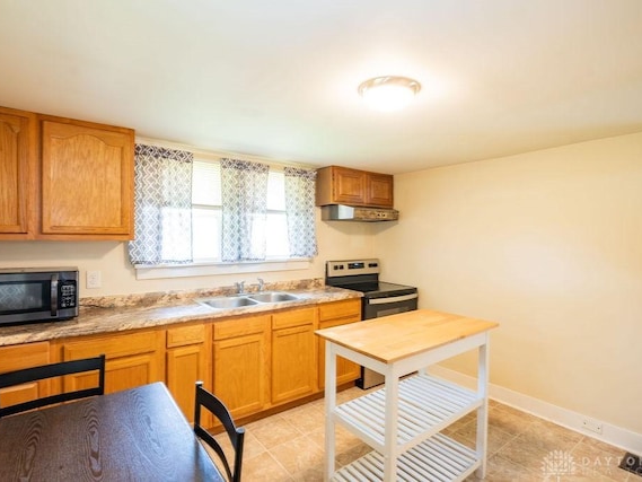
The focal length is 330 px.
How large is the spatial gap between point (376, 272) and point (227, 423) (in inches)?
129

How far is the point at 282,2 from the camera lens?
1.09 m

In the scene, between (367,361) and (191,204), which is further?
(191,204)

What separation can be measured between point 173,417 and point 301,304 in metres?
1.71

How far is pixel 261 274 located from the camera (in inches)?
131

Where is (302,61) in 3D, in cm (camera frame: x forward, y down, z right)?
(145, -78, -8)

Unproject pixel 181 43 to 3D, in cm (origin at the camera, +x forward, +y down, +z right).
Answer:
(131, -78, -56)

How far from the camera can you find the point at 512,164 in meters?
3.02

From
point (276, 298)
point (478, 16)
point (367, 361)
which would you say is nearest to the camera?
point (478, 16)

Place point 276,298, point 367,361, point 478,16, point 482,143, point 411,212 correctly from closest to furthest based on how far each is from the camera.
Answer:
1. point 478,16
2. point 367,361
3. point 482,143
4. point 276,298
5. point 411,212

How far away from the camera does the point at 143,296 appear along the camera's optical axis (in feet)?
8.66

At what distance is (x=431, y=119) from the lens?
2150mm

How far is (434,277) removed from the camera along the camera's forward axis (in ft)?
11.9

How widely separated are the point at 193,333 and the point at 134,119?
151 centimetres

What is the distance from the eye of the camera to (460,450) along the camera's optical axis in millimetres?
2185

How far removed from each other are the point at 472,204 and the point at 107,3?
3150mm

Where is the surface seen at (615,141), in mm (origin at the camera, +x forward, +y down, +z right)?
(2474, -721, 2132)

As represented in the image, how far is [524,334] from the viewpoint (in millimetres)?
2951

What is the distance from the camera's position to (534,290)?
114 inches

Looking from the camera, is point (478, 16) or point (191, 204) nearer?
point (478, 16)

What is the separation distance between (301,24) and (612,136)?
8.24ft

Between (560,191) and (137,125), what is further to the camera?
(560,191)

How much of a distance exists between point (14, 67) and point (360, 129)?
1.89 m
